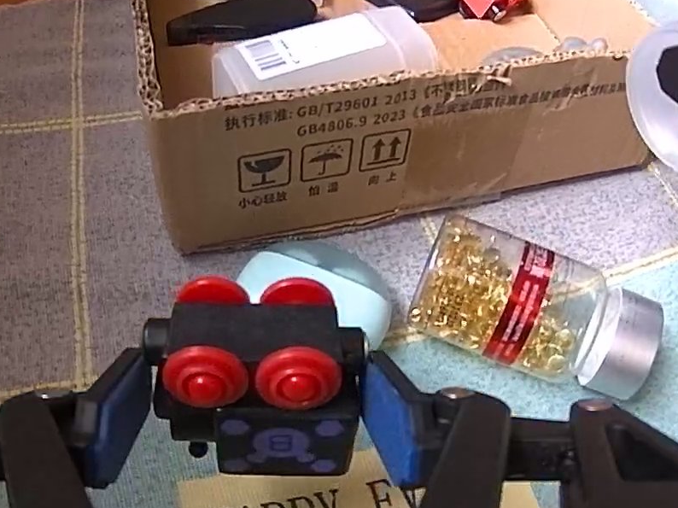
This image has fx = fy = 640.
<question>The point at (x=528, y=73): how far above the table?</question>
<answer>75 millimetres</answer>
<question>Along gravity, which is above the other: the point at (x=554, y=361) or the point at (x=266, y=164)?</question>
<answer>The point at (x=266, y=164)</answer>
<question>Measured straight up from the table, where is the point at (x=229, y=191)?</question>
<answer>36 millimetres</answer>
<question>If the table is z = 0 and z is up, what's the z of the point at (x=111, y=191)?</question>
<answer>0 millimetres</answer>
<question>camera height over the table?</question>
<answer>211 millimetres</answer>
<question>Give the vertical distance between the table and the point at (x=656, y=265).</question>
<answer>0 millimetres</answer>
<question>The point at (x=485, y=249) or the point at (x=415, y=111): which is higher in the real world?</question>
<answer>The point at (x=415, y=111)</answer>
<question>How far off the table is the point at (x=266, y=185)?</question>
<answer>36 millimetres</answer>
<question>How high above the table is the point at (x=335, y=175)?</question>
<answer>35 millimetres</answer>
